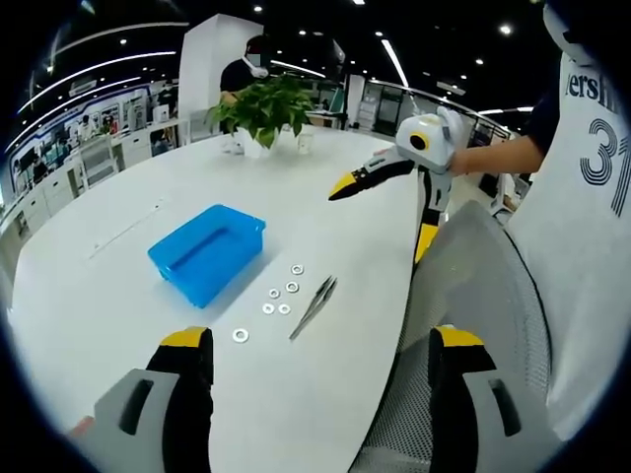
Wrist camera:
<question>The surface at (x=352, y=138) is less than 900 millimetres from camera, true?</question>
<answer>no</answer>
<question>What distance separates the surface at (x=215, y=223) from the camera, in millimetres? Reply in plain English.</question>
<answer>Along the camera's viewing axis, the surface at (x=215, y=223) is 360 millimetres out.</answer>
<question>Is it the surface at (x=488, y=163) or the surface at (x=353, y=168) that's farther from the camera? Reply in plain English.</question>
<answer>Seen from the camera, of the surface at (x=488, y=163) and the surface at (x=353, y=168) the further one is the surface at (x=353, y=168).</answer>
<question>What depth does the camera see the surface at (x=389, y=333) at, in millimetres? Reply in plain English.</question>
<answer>In this image, the depth of the surface at (x=389, y=333) is roughly 248 millimetres.</answer>
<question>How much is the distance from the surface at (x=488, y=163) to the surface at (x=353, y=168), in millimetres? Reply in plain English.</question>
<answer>From the surface at (x=488, y=163) to the surface at (x=353, y=168) it is 570 millimetres.</answer>
